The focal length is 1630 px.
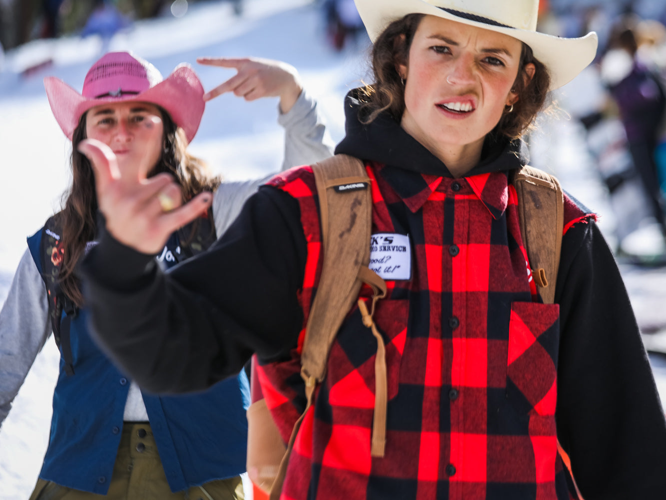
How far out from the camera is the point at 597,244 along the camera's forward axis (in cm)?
406

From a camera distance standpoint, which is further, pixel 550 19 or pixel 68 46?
pixel 68 46

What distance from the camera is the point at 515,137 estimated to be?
14.3 ft

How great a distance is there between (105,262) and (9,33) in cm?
5462

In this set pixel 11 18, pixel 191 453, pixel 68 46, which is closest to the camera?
pixel 191 453

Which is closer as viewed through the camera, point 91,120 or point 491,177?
point 491,177

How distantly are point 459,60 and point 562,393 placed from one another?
867mm

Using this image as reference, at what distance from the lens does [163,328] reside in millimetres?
3021

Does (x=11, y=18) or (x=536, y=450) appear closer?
(x=536, y=450)

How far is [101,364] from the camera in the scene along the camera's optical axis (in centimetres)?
495

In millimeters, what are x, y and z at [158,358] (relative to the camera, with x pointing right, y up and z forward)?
(-328, -205, 3078)

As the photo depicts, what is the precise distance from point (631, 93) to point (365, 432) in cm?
1404

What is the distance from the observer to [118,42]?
146ft

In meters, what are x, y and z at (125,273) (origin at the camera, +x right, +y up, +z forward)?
(-0.36, -0.04, 2.84)

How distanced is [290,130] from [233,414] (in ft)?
5.10

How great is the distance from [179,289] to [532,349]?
90 cm

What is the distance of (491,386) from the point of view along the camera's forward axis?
3.60 meters

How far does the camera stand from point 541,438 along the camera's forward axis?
365 cm

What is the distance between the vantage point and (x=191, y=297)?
128 inches

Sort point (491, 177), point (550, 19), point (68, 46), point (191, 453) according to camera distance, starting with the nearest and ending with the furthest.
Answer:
point (491, 177) → point (191, 453) → point (550, 19) → point (68, 46)

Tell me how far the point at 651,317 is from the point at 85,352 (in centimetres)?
953

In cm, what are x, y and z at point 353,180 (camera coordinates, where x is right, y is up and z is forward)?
(5, 16, 371)

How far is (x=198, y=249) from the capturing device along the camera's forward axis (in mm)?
5163
